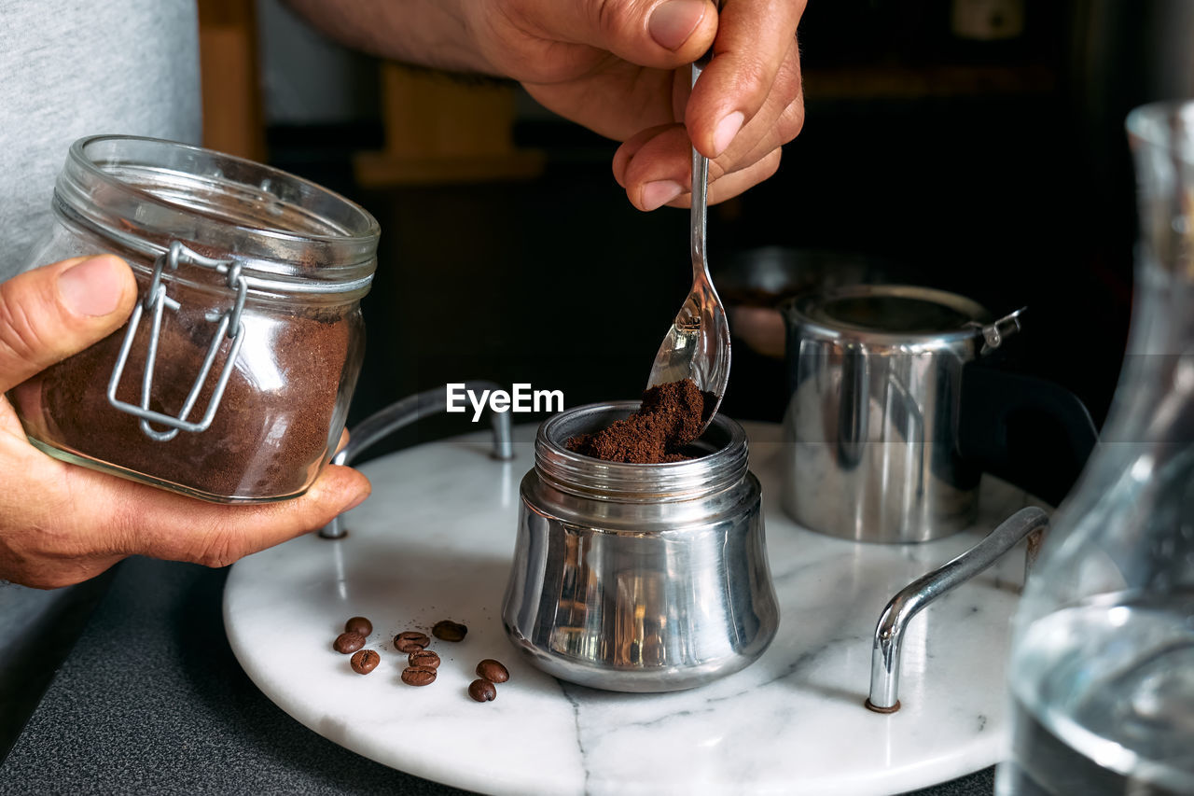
would the stainless steel moka pot at (640, 562) be more than 16 cm across
1. No
2. Yes
1
gripper aperture needed for the glass jar at (207, 323)?
1. 18.8 cm
2. 6.1 cm
3. 33.1 cm
4. 10.7 cm
4
How far is the round marble tray at (618, 734) located from the jar rim at (216, 212)?
1. 21.9 cm
2. 38.5 cm
3. 119.1 cm
4. 67.7 cm
1
If you measured the jar rim at (216, 212) with a tape, what would you get along its longest side?
1. 10.3 cm
2. 17.3 cm
1
Distance of the round marble tray from the lens?
1. 23.8 cm
2. 55.6 cm
3. 85.2 cm
4. 36.4 cm
2
How long is the round marble tray physically?
1. 25.7 cm
2. 17.5 cm
3. 11.9 cm
1
